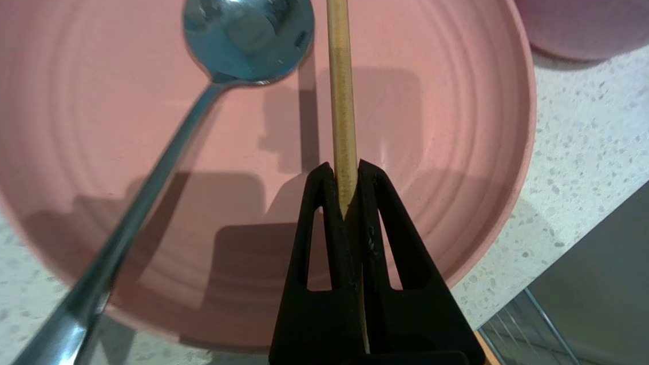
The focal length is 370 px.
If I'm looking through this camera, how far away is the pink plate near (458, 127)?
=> 0.168 metres or so.
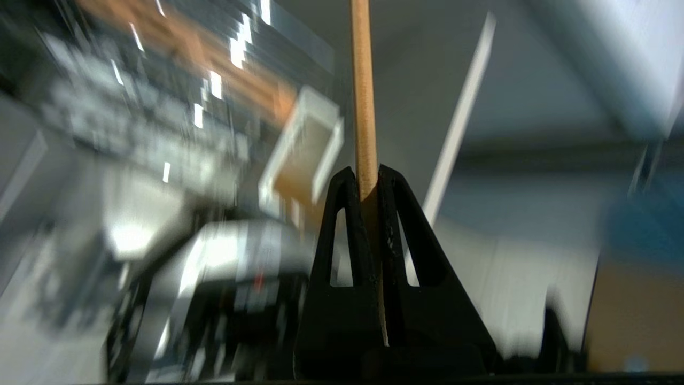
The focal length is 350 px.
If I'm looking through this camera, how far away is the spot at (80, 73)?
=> 0.460 metres or so.
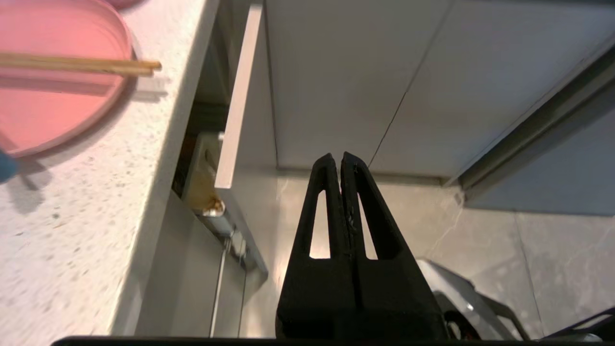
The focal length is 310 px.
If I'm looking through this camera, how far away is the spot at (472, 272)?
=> 1.047 metres or so.
